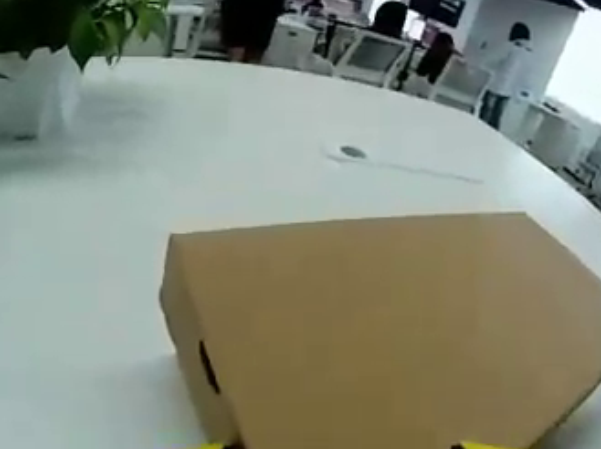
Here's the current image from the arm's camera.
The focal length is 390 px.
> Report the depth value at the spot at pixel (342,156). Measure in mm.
557 millimetres
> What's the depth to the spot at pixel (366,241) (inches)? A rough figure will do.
7 inches
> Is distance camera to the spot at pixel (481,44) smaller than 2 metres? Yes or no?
No
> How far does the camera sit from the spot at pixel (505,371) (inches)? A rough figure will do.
5 inches
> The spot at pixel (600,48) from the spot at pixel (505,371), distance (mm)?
6150 millimetres
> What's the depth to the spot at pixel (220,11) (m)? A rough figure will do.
2.51 metres
